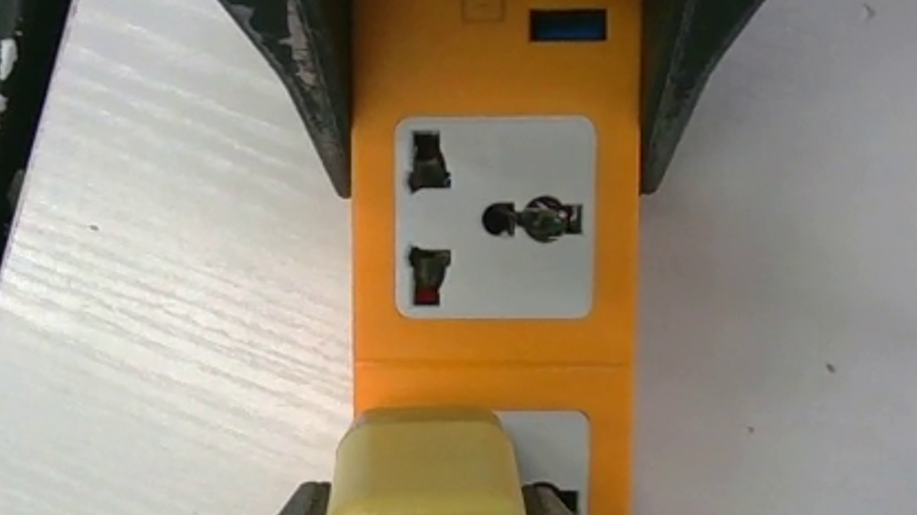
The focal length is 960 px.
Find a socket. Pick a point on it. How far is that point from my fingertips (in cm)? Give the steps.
Where the fingertips would meet: pixel (431, 502), depth ≈ 15.0 cm
Socket: pixel (496, 213), depth ≈ 16.0 cm
Ahead = object depth - fingertip depth = 16.0 - 15.0 = 1.0 cm
Right of the fingertips ≈ 1.1 cm
Down from the fingertips ≈ -4.7 cm
Total distance = sqrt(ahead^2 + right^2 + down^2) = sqrt(1.0^2 + 1.1^2 + (-4.7)^2) = 4.9 cm
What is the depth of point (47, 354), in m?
0.20
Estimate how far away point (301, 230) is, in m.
0.20
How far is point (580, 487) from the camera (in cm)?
16.4
